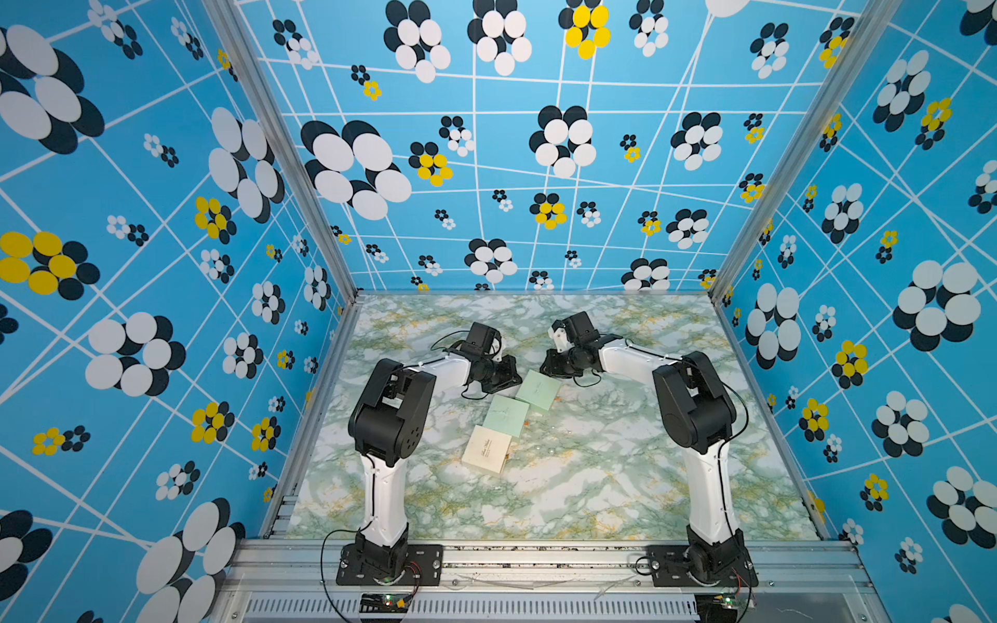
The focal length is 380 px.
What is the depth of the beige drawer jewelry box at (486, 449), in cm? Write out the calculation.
Edge pixels: (479, 468), (494, 430)
Real size ≈ 8.9 cm
Size in the image = sqrt((494 - 479)^2 + (468 - 430)^2) = 41 px
Distance from the camera = focal length * real size / size in the image = 380 * 8.9 / 41 = 82.5 cm
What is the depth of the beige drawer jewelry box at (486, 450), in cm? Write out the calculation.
Edge pixels: (467, 442), (506, 457)
Real size ≈ 9.4 cm
Size in the image = sqrt((506 - 467)^2 + (457 - 442)^2) = 42 px
Distance from the camera = focal length * real size / size in the image = 380 * 9.4 / 42 = 85.0 cm
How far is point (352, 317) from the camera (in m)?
1.19
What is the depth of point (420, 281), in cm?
124.1
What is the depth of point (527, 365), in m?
1.06
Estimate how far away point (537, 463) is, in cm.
88.4
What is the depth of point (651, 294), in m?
1.25
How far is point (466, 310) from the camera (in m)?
1.19
